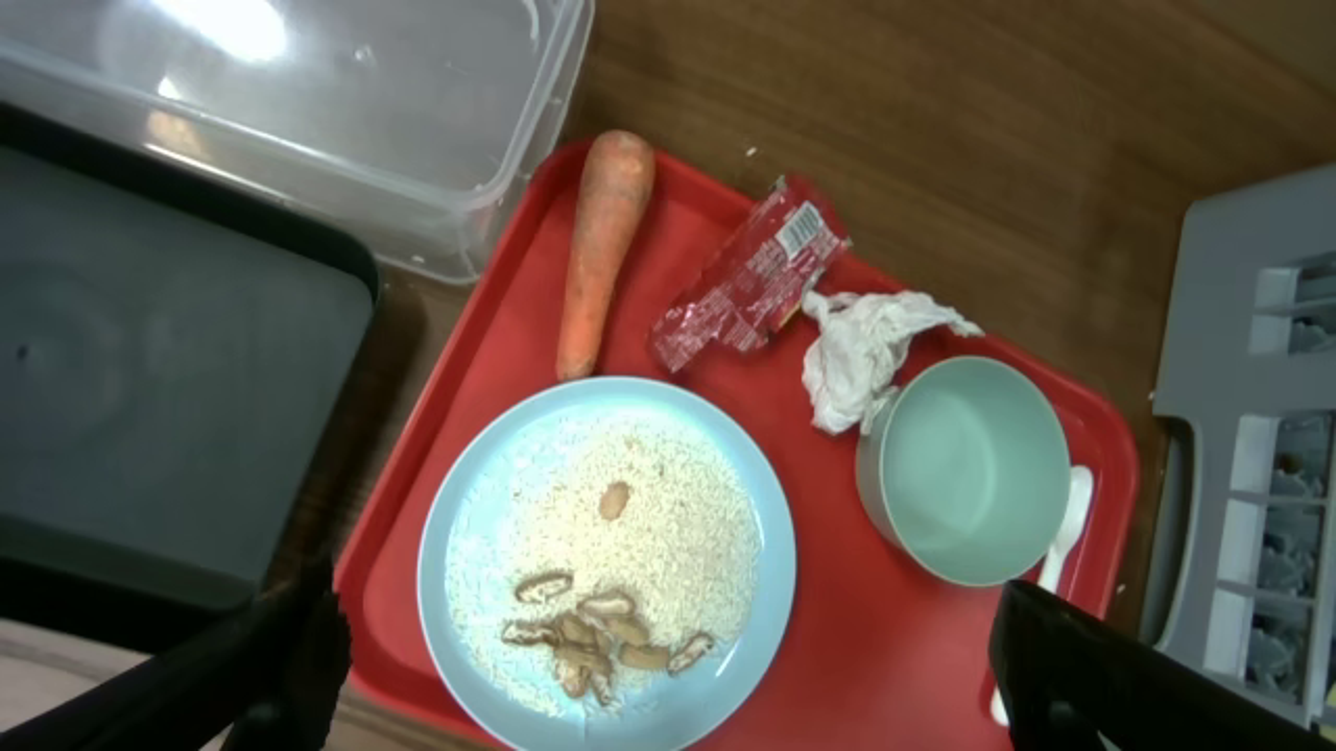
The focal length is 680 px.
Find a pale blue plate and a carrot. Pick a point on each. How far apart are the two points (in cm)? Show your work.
Pale blue plate: pixel (689, 701), depth ≈ 33.9 cm
Carrot: pixel (618, 163), depth ≈ 33.0 cm
Difference in the image plane ≈ 27.0 cm
Depth difference = 33.9 − 33.0 = 0.9 cm
Total distance = √(difference in the image plane² + depth difference²) = √(27.0² + 0.9²) = 27.0 cm
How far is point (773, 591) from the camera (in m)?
0.354
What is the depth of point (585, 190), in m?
0.336
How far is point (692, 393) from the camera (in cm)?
34.3
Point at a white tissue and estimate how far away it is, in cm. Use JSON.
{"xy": [869, 324], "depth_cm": 36.5}
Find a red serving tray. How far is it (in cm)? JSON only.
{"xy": [879, 679], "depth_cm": 37.6}
